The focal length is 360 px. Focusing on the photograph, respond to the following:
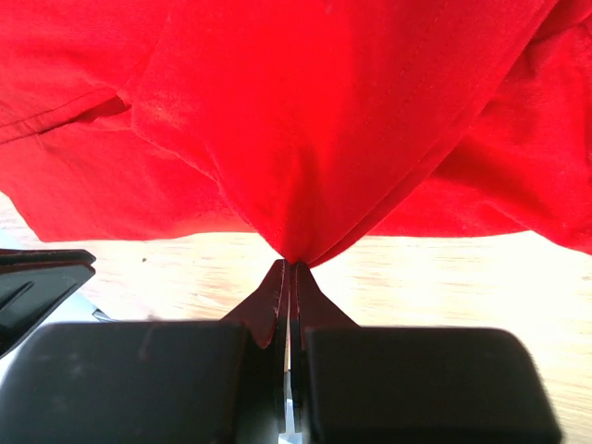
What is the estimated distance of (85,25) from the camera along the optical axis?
18.5 cm

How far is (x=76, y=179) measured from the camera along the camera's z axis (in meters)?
0.331

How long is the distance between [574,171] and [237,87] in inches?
5.16

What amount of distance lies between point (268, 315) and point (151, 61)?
0.455ft

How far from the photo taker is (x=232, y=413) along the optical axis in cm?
3.5

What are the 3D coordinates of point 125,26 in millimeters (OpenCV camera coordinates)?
(-83, -94, 173)

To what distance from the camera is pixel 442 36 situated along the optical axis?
114mm

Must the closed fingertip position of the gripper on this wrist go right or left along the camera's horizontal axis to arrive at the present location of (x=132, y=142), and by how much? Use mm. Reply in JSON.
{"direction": "left", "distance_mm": 108}

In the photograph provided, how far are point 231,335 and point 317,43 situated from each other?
0.123 meters

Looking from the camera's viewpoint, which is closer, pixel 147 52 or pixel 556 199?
pixel 556 199

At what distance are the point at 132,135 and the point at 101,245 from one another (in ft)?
0.926

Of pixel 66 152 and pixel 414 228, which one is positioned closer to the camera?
pixel 414 228

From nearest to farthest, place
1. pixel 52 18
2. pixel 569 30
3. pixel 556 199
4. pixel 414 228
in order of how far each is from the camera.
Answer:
pixel 569 30, pixel 556 199, pixel 414 228, pixel 52 18

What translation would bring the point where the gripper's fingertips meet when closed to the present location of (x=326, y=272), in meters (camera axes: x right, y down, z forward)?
(0.024, 0.020, 0.125)

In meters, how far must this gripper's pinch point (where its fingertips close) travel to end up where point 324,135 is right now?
0.055

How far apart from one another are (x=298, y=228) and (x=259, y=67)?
68mm

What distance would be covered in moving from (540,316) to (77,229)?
1.423ft

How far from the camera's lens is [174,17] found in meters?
0.149

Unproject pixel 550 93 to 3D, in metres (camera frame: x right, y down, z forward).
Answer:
(0.076, -0.038, 0.107)

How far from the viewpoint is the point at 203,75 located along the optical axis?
6.25 inches

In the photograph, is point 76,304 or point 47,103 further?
point 76,304

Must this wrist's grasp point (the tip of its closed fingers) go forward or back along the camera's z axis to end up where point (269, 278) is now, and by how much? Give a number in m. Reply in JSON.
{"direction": "back", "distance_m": 0.035}

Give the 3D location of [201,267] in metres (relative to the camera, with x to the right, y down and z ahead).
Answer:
(-0.098, 0.047, 0.371)

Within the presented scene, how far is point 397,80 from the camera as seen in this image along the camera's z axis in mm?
127

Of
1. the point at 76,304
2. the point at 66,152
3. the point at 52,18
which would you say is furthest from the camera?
the point at 76,304

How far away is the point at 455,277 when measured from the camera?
0.216 metres

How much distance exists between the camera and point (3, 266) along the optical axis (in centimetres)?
22.7
